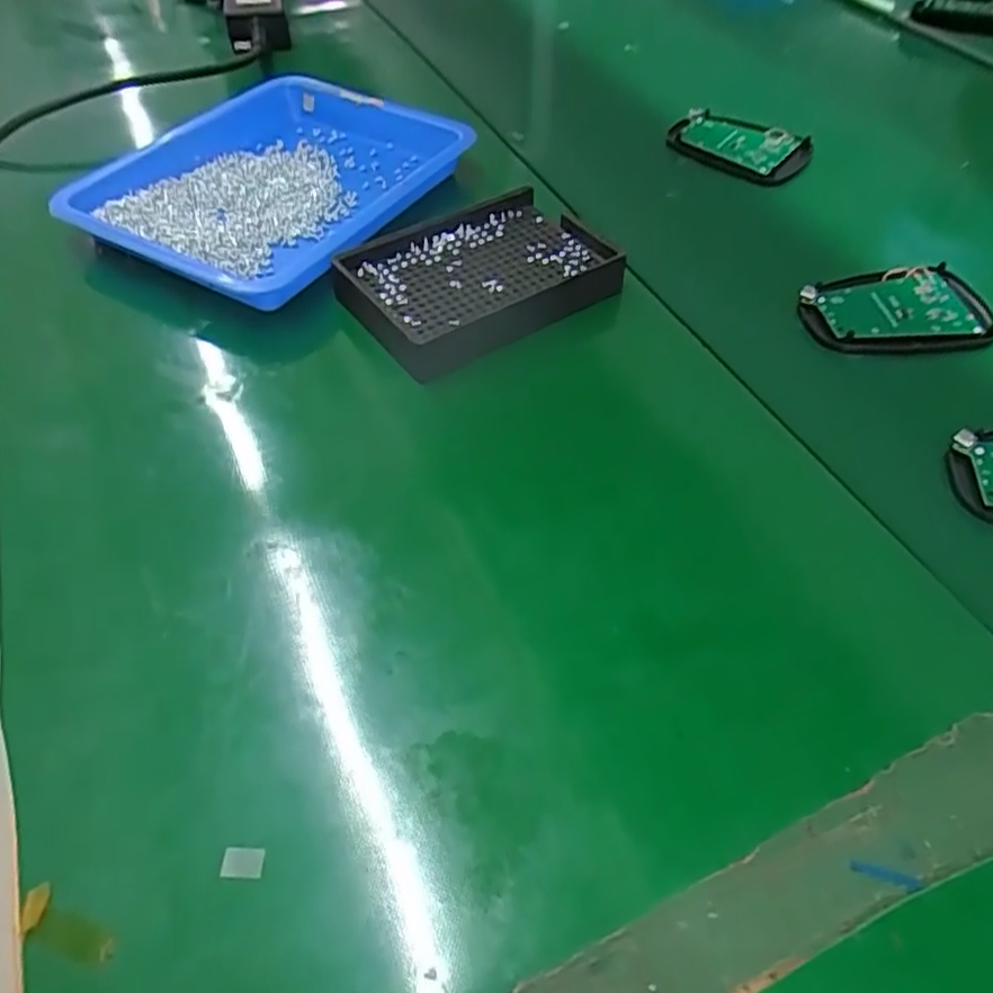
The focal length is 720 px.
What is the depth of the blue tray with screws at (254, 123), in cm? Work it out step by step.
Opposite edges: (49, 208), (473, 134)
Physical size: about 27.3 cm
Size in the image = sqrt((473 - 49)^2 + (208 - 134)^2) = 430 px
Distance from the camera = focal length * physical size / size in the image = 720 * 27.3 / 430 = 45.7 cm
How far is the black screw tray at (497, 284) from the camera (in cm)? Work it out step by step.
Opposite edges: (367, 330), (587, 229)
Physical size: about 13.3 cm
Size in the image = sqrt((587 - 367)^2 + (330 - 229)^2) = 242 px
Distance from the camera = focal length * physical size / size in the image = 720 * 13.3 / 242 = 39.6 cm
